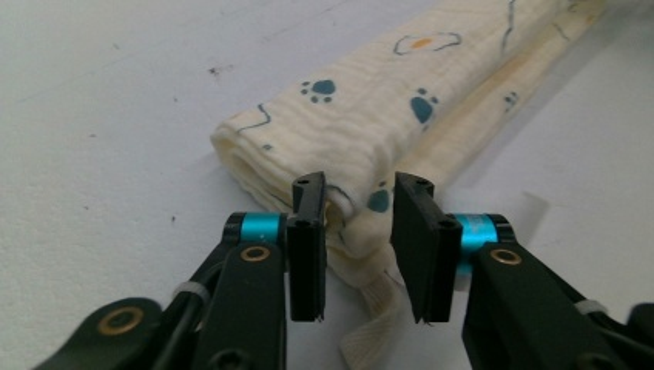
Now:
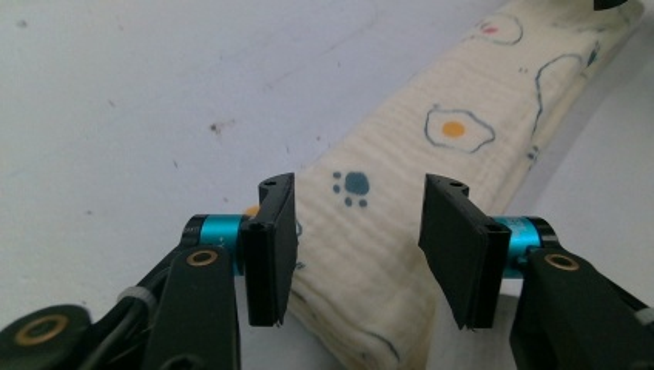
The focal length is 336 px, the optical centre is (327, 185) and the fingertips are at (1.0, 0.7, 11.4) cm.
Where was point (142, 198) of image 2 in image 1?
[143, 125]
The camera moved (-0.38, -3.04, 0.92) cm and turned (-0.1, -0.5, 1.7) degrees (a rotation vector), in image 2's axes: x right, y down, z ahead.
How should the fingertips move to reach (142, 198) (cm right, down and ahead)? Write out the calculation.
Same point in image 1: (143, 125)
Lens distortion: small
Without the rotation = (143, 125) rotated by (0.1, 0.5, -1.7) degrees = (145, 130)
Shift in y = 130 - 198 = -68 px
Pixels from centre = 130 - 185 = -55 px
Depth = (focal length · move down - pixels from centre · move ahead) / shift = (336 · (-3.04) - (-55) · 0.92) / (-68) = (-1021.44 - (-50.6)) / (-68) = -970.84 / (-68) = 14.3 cm
Right of the camera = (x - centre x) · depth / focal length = (142 - 327) · 14.3 / 336 = -7.9 cm
Down from the camera = (y - centre y) · depth / focal length = (198 - 185) · 14.3 / 336 = 0.6 cm
Offset = (right, down, depth) - fingertips = (-7.9, 0.6, 14.3) - (1.0, 0.7, 11.4) = (-8.9, -0.1, 2.9) cm
Is that point where the fingertips would close? no
